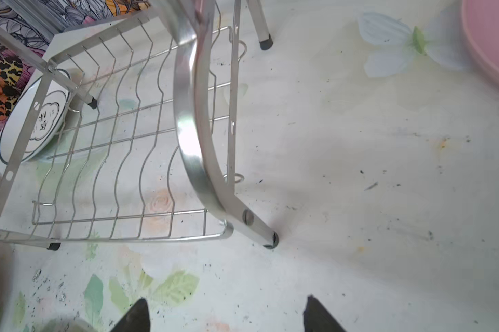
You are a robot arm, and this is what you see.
<question>After the wrist spins the camera 180 degrees about its viewing axis, where does the rack at (110, 185) appear, left or right?
A: left
B: right</question>
<answer>B</answer>
<question>Sorting the image centre and the rack at (110, 185) by x descending, which comes first, the object or the centre?
A: the centre
B: the object</question>
<answer>A</answer>
